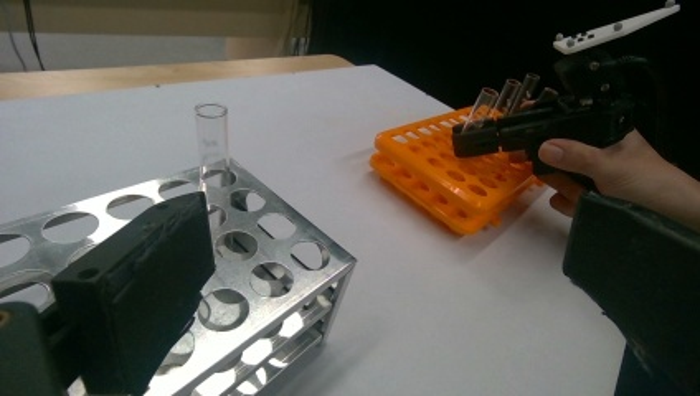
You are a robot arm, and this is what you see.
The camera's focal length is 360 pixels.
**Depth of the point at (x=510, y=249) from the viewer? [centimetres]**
33.5 cm

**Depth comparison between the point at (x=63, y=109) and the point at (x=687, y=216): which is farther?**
the point at (x=63, y=109)

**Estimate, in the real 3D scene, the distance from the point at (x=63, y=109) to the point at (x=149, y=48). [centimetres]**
172.0 cm

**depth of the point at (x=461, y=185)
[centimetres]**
30.4 cm

